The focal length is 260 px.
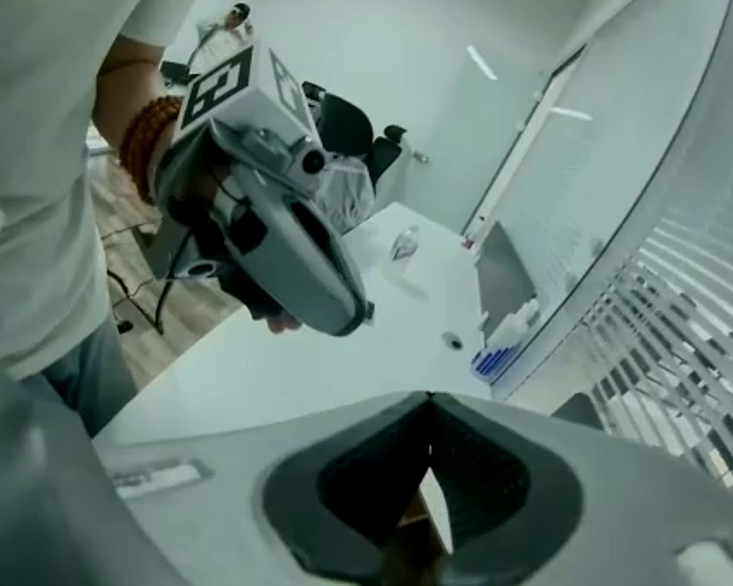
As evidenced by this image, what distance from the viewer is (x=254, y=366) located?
0.449 metres

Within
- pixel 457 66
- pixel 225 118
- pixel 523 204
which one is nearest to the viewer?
pixel 225 118

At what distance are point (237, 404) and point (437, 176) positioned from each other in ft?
7.285

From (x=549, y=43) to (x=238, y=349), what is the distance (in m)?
2.763

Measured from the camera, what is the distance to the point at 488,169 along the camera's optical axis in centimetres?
185.9

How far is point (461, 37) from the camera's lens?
1470mm

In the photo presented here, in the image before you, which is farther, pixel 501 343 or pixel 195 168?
pixel 501 343

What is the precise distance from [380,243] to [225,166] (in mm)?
827

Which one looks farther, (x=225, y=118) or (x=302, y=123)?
(x=302, y=123)

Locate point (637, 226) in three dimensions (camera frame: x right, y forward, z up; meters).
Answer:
(0.471, 0.292, 0.106)

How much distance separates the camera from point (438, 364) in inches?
23.01

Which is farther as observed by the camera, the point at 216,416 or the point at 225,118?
the point at 216,416

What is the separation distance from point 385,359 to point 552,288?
0.409m

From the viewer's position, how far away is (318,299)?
138 millimetres

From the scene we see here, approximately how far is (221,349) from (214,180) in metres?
0.386

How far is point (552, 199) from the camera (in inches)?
26.29

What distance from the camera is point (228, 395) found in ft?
1.291

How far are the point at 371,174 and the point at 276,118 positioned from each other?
205.5 centimetres

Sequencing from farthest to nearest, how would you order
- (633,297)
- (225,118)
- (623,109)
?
(623,109) → (633,297) → (225,118)

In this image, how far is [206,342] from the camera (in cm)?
44.6

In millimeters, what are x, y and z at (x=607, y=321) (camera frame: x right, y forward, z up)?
(395, 320, -62)

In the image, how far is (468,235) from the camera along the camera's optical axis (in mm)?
1186

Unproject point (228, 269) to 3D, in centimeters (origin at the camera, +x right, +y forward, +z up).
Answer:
(-10.0, 18.5, 1.5)
